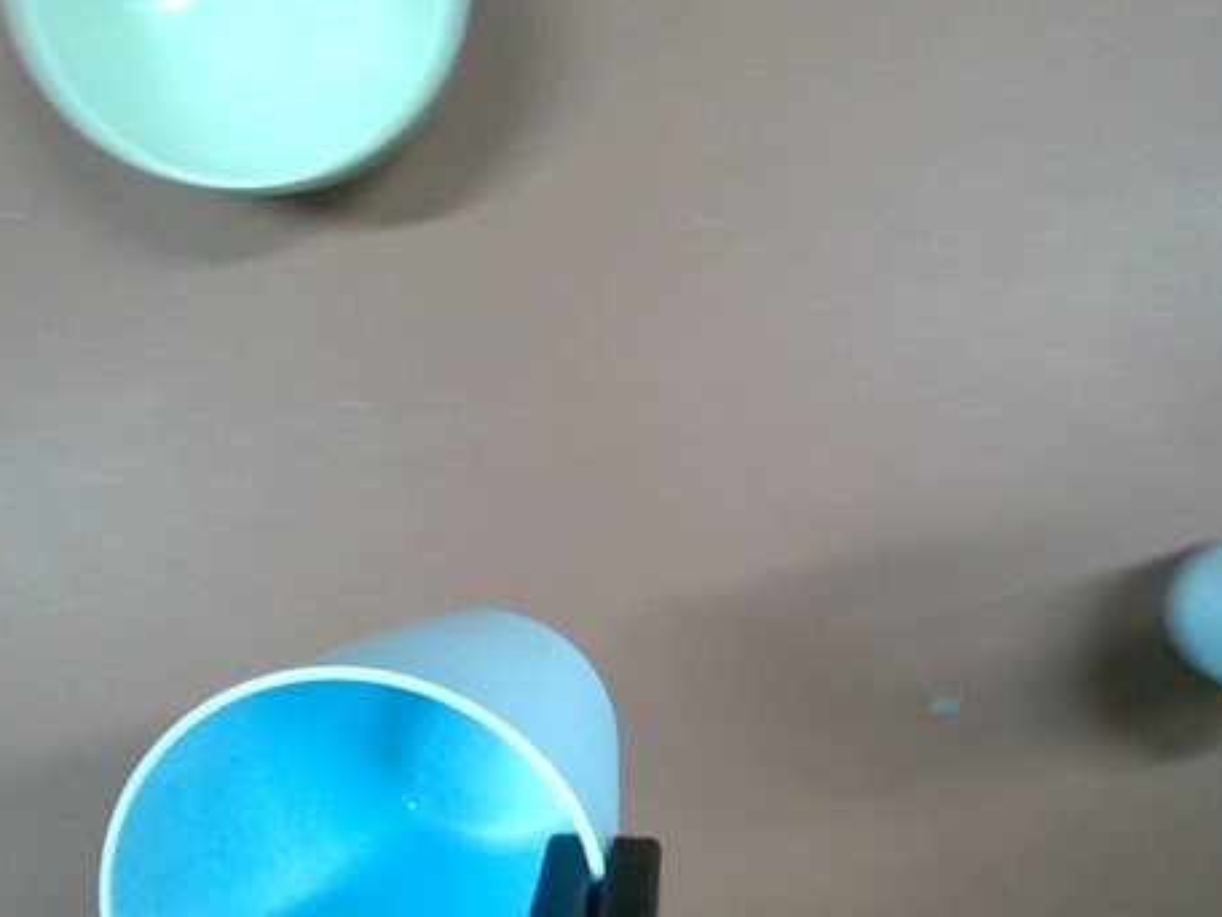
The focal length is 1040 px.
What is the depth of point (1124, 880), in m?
0.403
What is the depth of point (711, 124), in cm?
38.0
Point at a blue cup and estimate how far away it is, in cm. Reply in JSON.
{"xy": [352, 813], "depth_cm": 20.8}
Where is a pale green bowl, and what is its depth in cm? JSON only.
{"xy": [239, 36], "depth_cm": 35.5}
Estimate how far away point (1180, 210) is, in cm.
39.4
